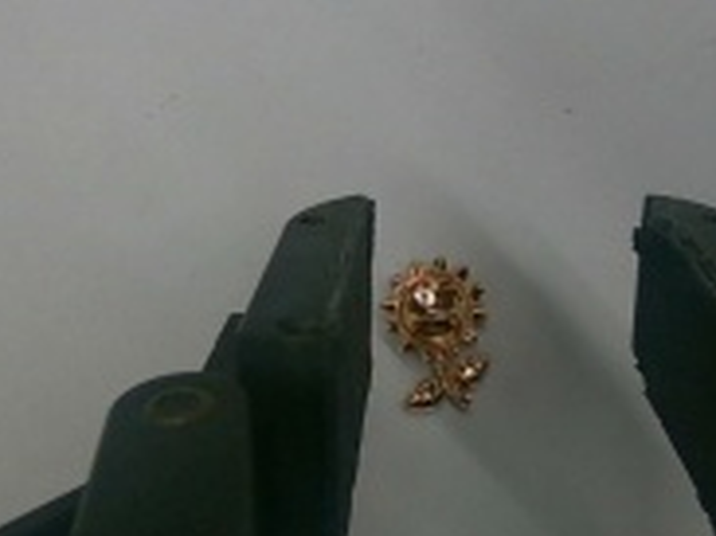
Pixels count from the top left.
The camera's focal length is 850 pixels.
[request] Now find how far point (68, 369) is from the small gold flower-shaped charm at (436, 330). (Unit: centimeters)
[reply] The vector from the small gold flower-shaped charm at (436, 330) to point (68, 369) has a length of 5.5 centimetres.
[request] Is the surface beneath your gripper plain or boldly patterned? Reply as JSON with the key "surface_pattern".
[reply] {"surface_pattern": "plain"}
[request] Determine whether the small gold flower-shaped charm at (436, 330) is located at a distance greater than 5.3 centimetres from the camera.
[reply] Yes.
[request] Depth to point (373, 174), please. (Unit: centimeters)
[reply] The range from the camera to point (373, 174) is 12.9 centimetres.
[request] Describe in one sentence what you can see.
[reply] My dark gripper jaws are open over a plain grey-white surface, with a shiny gold ornament shaped like a flower with leaves lying between them, nearer the left jaw.
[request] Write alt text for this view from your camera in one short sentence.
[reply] A small gold flower-shaped trinket lies between two dark gripper jaws on a pale surface.
